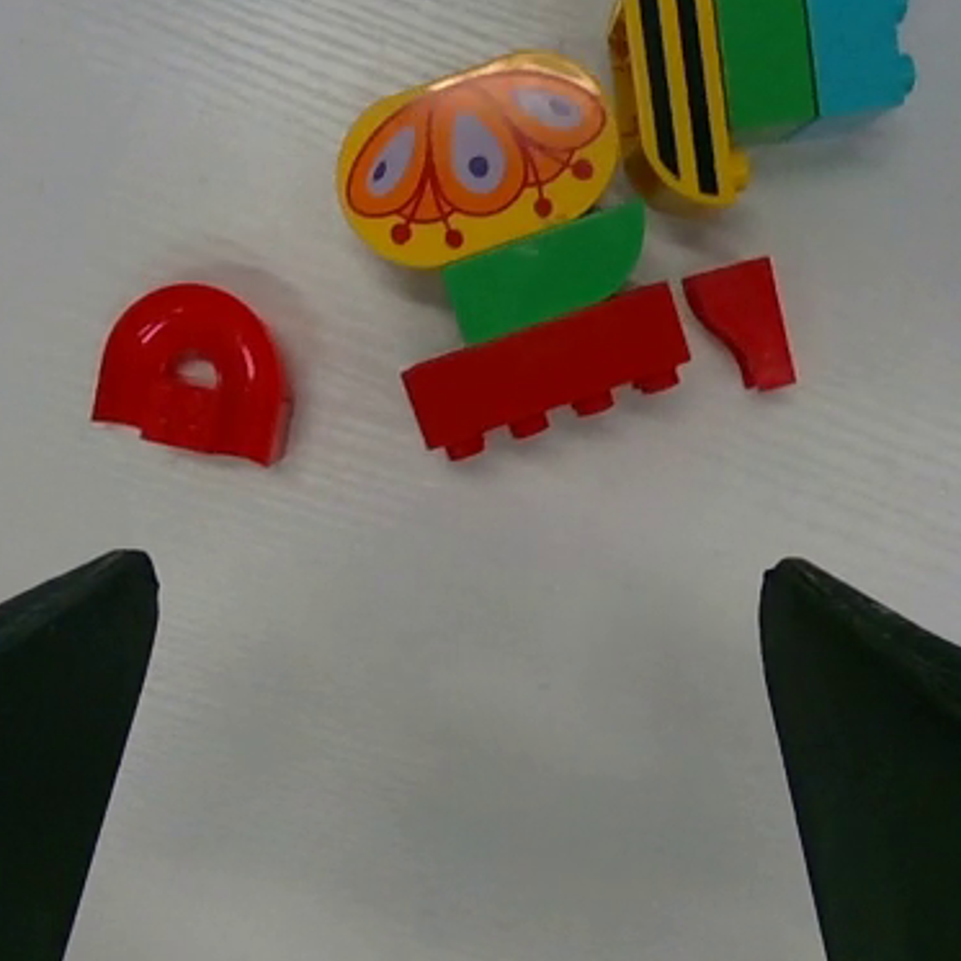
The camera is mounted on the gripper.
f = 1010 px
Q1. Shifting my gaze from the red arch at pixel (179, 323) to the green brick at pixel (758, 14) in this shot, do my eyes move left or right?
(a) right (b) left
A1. a

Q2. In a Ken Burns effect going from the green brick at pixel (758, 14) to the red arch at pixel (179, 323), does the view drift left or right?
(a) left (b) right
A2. a

